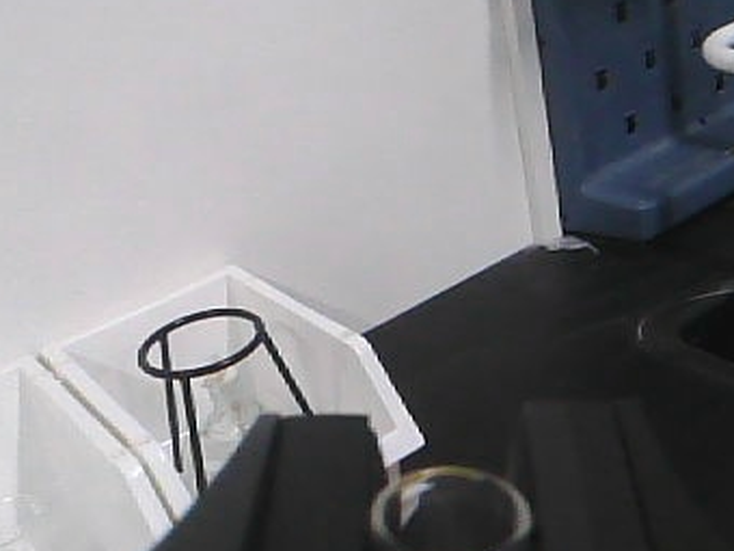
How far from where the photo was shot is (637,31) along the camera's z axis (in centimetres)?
98.0

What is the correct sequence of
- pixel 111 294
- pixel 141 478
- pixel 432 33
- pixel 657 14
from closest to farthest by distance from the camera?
pixel 141 478 → pixel 111 294 → pixel 432 33 → pixel 657 14

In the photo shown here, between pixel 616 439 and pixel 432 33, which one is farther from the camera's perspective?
pixel 432 33

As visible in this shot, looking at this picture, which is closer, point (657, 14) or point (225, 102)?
point (225, 102)

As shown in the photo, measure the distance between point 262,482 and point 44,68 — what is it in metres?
0.654

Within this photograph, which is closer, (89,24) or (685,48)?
(89,24)

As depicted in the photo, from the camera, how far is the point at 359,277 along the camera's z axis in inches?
35.66

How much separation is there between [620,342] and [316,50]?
329 millimetres

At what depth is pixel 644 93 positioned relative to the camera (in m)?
1.009

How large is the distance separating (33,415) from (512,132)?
0.475 metres

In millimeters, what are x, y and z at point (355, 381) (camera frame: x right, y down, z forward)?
(-7, 68, 693)

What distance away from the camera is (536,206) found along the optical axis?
39.25 inches

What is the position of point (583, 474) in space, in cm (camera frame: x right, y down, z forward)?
(2.2, 2.0, 11.0)

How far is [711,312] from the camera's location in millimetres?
850

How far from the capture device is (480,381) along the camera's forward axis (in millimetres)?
820

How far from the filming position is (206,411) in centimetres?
70.0

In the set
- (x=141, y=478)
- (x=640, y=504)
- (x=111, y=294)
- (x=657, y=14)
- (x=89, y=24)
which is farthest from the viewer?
(x=657, y=14)

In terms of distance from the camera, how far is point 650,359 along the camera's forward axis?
0.801 metres

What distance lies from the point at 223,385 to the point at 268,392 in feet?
0.131

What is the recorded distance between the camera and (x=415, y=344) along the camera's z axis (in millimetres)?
889

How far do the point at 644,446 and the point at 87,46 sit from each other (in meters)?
0.667

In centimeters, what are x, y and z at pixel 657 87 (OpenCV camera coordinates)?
(28.3, -18.3, 101.8)

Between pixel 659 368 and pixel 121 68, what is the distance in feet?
1.448
